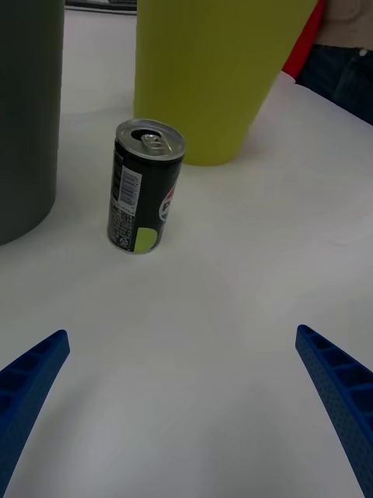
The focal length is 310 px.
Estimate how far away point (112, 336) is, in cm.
22.4
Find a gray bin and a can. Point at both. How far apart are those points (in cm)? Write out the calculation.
Gray bin: at (30, 40), depth ≈ 17.2 cm
Can: at (147, 166), depth ≈ 21.1 cm
Gap in the image plane ≈ 8.7 cm
Depth gap = 21.1 − 17.2 = 3.9 cm
Total distance = √(gap in the image plane² + depth gap²) = √(8.7² + 3.9²) = 9.5 cm
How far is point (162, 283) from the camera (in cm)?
26.6
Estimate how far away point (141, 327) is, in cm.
23.4
